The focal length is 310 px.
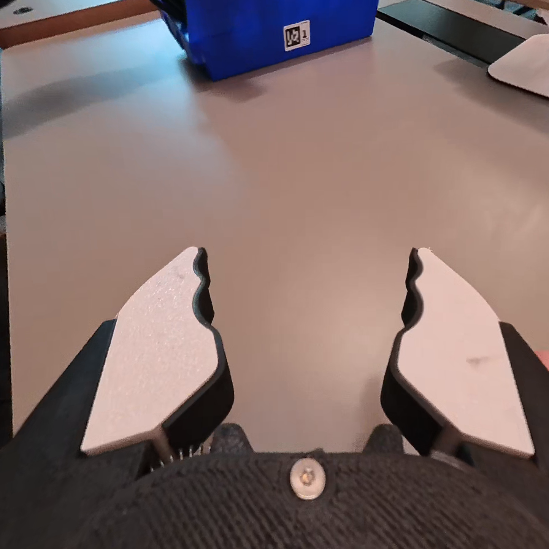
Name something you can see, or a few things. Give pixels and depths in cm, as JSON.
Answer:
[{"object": "bare grey bench", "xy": [298, 157], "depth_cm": 32.2}, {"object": "bin", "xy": [282, 7], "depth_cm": 38.3}]

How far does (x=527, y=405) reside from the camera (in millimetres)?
60

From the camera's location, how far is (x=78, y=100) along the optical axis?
17.49 inches

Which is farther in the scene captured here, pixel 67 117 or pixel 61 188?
pixel 67 117

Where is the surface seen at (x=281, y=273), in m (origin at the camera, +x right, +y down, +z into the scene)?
(0.009, -0.002, 0.248)

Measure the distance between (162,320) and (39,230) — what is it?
0.29 meters

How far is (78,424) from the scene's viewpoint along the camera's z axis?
0.220 feet

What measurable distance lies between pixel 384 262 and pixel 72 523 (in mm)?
228

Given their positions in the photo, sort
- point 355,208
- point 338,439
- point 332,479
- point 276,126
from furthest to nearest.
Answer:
point 276,126
point 355,208
point 338,439
point 332,479

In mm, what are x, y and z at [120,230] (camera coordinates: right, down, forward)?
(-137, -41, 299)

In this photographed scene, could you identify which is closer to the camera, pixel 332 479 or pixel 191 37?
pixel 332 479

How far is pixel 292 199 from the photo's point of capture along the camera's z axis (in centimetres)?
29.0

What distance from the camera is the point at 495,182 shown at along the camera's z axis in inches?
10.46

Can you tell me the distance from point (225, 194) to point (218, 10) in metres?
0.24

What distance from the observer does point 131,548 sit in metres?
0.05

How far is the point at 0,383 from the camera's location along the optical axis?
296mm

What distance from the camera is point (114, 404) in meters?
0.07
